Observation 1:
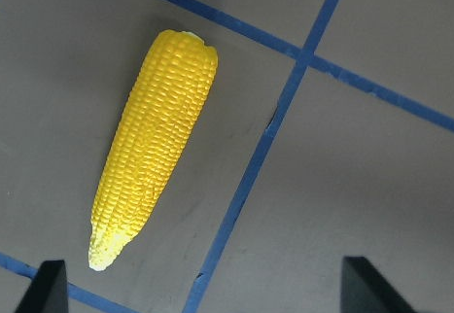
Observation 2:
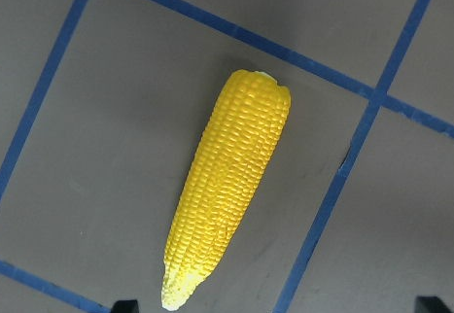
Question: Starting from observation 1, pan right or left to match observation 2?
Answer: Left

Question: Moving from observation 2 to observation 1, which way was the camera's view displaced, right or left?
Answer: Right

